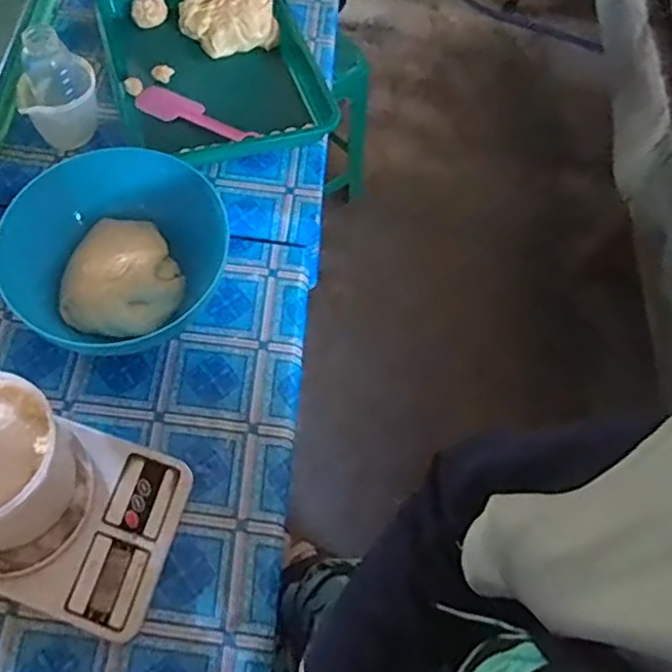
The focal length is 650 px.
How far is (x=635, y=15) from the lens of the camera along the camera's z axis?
4.950 feet

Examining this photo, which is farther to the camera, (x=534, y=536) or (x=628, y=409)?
(x=628, y=409)

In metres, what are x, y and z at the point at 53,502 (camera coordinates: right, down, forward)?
(-0.259, 0.151, 0.590)

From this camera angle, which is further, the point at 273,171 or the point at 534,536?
the point at 273,171

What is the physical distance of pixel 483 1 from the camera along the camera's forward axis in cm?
203.7

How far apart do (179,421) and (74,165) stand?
29.6cm

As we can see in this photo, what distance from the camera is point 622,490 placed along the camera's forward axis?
0.810 feet

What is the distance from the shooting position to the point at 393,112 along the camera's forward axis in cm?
177.9

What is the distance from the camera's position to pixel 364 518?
4.575 ft

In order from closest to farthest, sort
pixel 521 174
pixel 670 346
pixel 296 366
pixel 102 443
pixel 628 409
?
pixel 102 443 < pixel 296 366 < pixel 670 346 < pixel 628 409 < pixel 521 174

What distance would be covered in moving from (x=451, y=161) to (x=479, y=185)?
0.322 ft

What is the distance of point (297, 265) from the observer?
0.778m

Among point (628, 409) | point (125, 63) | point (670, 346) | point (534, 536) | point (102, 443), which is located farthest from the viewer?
point (628, 409)

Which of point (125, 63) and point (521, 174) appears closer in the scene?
point (125, 63)

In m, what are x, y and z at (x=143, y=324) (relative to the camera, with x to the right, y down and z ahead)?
(-0.210, -0.013, 0.688)

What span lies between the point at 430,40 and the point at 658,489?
2.021 meters

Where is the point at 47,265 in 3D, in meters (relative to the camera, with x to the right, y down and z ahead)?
(-0.313, -0.075, 0.664)

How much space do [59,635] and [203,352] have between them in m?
0.293

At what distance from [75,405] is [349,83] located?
0.906 metres

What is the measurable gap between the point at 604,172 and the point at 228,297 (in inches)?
53.12

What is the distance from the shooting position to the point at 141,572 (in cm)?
61.1

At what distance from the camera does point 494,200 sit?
5.959 feet

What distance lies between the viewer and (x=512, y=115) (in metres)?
1.897
